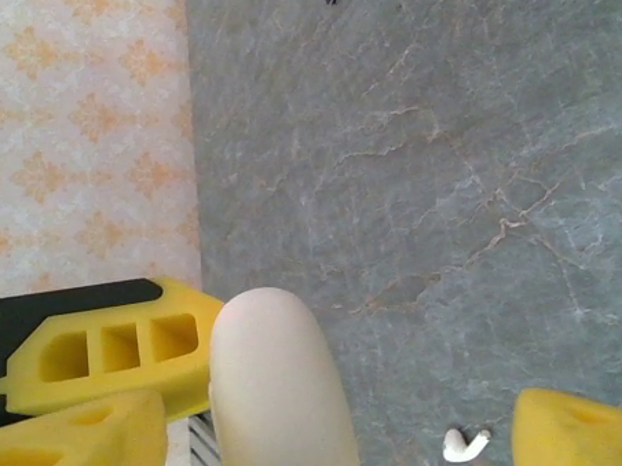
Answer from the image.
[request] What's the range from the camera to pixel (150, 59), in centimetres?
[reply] 69.0 centimetres
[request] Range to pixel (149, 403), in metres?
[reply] 0.089 metres
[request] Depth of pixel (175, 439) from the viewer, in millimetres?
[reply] 730 millimetres
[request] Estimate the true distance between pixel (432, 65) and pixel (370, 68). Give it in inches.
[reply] 2.2 inches
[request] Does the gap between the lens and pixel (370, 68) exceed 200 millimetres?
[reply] Yes
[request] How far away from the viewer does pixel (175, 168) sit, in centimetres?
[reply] 71.3 centimetres
